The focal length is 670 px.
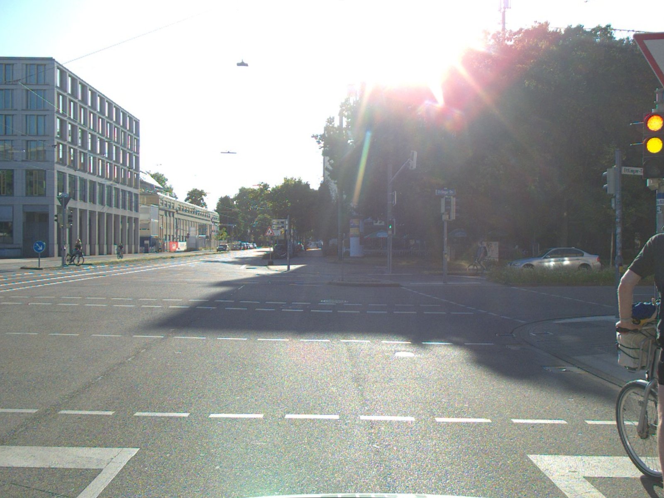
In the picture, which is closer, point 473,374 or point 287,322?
point 473,374

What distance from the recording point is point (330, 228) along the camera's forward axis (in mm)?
71828

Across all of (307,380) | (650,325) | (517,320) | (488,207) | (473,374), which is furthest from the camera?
(488,207)

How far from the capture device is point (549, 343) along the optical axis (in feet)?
37.0

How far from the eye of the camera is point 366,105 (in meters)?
50.9

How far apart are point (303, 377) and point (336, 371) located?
614 millimetres

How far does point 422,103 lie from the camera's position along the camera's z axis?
44000mm

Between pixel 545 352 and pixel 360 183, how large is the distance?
37.4 m

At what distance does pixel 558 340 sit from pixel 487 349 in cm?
157

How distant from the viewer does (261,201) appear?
7866 centimetres

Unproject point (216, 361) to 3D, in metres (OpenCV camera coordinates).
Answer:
(-1.55, 1.44, 9.05)

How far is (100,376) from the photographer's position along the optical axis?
7.91m

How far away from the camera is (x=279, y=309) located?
16.3 meters

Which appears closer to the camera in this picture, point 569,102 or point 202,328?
point 202,328

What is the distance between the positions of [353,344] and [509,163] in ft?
110

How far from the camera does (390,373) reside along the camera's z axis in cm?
849

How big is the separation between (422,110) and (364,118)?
6.35 metres

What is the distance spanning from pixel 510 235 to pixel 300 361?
232 feet

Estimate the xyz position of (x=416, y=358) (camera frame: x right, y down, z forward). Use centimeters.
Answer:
(122, 150, 966)

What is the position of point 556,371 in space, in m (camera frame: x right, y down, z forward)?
(3.00, 1.55, 8.91)

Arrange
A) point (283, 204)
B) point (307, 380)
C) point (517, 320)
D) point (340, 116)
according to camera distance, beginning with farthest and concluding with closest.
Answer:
point (283, 204), point (340, 116), point (517, 320), point (307, 380)

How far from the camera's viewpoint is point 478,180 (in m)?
43.2

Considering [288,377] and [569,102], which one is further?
[569,102]
